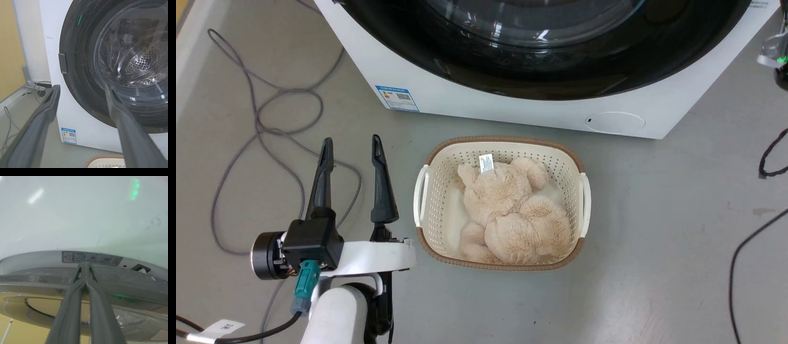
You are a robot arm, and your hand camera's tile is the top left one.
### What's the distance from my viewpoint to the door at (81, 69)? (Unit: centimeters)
About 35.4cm.

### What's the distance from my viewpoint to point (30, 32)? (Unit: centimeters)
About 88.6cm.

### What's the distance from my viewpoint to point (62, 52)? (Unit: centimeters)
About 31.6cm.

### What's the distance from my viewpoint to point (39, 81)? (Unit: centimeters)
About 110.3cm.

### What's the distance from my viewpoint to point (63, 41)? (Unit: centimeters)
About 30.1cm.

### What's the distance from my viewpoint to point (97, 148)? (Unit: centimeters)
About 55.0cm.

